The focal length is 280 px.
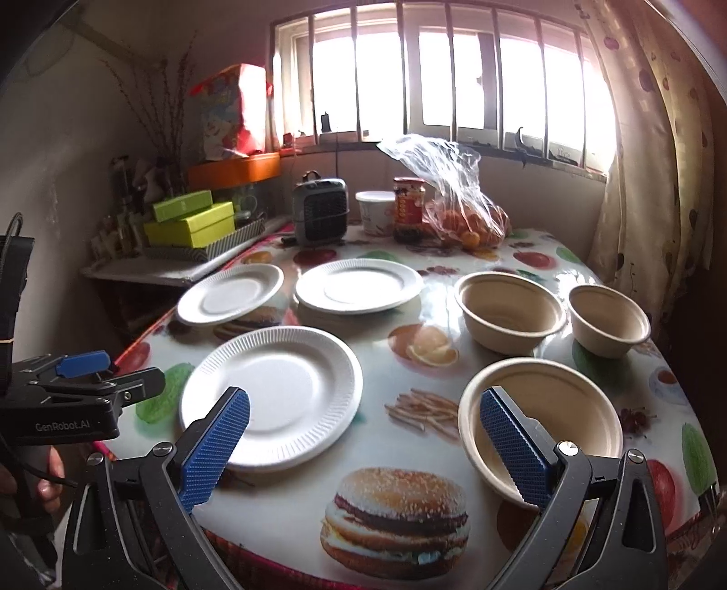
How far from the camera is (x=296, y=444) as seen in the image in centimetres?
18.7

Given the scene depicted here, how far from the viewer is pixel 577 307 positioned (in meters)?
0.286

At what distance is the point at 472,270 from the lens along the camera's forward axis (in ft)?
1.453

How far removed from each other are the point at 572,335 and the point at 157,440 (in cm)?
47.4

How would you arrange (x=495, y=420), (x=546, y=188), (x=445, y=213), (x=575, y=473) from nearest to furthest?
(x=575, y=473), (x=495, y=420), (x=445, y=213), (x=546, y=188)

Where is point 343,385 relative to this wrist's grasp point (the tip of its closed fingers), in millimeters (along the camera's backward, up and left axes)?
(-106, -30, 17)

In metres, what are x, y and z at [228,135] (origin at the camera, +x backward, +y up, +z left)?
(-0.623, 0.496, 0.385)

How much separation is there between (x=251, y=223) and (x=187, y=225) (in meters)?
0.185

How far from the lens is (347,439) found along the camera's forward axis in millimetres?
199

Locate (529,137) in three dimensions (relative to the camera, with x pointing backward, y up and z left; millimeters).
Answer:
(-619, 518, -504)

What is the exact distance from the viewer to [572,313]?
25.0cm

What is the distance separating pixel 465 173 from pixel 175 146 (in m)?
0.967

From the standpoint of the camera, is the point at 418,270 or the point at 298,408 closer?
the point at 298,408

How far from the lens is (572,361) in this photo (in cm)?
24.5

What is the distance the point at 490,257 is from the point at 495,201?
30.5 centimetres

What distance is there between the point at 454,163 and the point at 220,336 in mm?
588

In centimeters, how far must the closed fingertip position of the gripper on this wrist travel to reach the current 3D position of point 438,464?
10.4

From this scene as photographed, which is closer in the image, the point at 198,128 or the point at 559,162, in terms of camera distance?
the point at 559,162

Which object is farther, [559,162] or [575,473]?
[559,162]

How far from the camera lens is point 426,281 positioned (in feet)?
1.355

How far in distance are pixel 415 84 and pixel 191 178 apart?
0.749m

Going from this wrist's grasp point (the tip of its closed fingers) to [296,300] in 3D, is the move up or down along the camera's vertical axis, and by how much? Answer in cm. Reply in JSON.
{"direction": "up", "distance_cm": 4.8}

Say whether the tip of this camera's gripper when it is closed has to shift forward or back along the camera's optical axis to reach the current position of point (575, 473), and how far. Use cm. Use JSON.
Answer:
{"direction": "back", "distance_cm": 8.0}

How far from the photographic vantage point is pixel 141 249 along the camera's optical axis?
2.182 feet

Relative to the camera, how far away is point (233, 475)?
0.167 metres

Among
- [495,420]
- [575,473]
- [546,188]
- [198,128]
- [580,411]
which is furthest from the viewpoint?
[198,128]

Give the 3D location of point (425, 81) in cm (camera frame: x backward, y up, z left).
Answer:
(-63.0, 69.6, -19.2)
